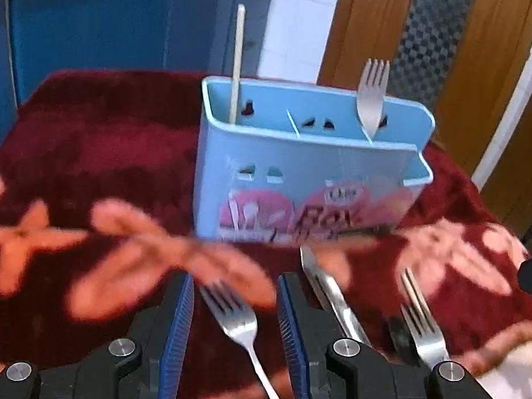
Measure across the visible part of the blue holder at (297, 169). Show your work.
Actual size ≈ 11.5 cm
Opposite edges: (309, 236), (320, 87)
Apparent size = √((320 − 309)² + (236 − 87)²) = 149 px
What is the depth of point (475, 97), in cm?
122.6
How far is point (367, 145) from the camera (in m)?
0.210
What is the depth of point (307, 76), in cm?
154.7
